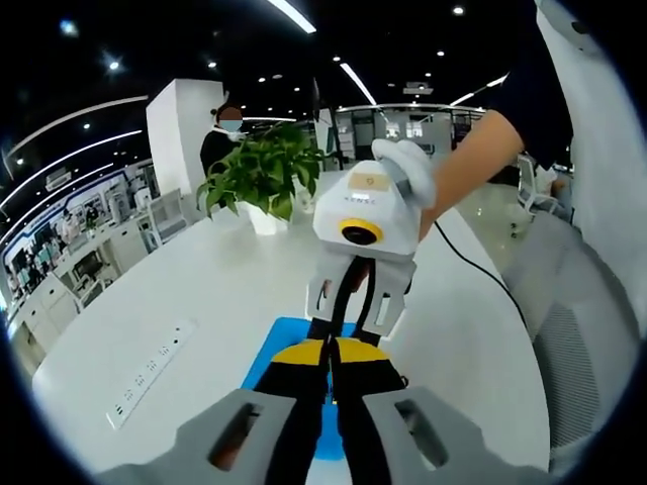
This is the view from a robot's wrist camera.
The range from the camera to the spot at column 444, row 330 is 26.1 cm.
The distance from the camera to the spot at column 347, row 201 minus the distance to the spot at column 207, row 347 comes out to -16.1 cm.
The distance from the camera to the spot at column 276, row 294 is 39.6 cm.
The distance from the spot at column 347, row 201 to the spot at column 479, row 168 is 18.2 cm.
